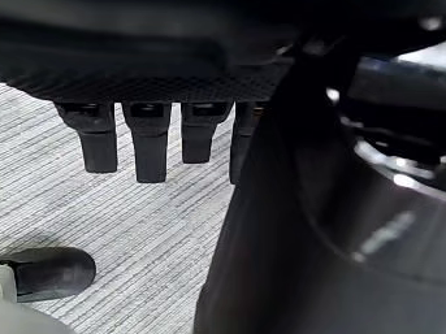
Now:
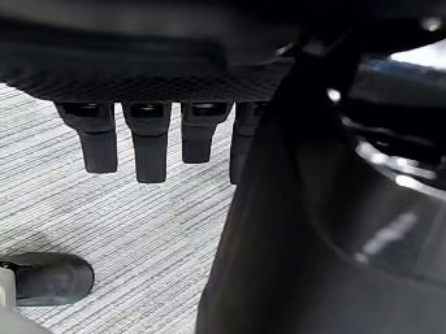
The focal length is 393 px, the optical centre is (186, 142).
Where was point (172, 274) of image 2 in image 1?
[173, 257]
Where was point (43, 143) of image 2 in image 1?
[29, 140]
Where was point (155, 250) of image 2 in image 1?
[153, 235]
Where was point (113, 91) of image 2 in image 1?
on the gripper
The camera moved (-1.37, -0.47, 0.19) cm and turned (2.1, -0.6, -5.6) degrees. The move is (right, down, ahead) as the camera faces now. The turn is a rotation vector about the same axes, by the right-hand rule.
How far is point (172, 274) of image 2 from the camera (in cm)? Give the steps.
In image 1: (173, 257)
Lens distortion: small
Without the rotation = (173, 257) rotated by (-2.1, 0.6, 5.6) degrees = (165, 271)
Disparity in x = 165 − 172 = -7 px, too small to triangulate
Estimated depth ≈ 66.0 cm
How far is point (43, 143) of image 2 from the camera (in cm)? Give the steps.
In image 1: (29, 140)
Lens distortion: small
Without the rotation = (29, 140) rotated by (-2.1, 0.6, 5.6) degrees = (34, 139)
Disparity in x = 34 − 43 = -9 px, too small to triangulate
Estimated depth ≈ 60.4 cm
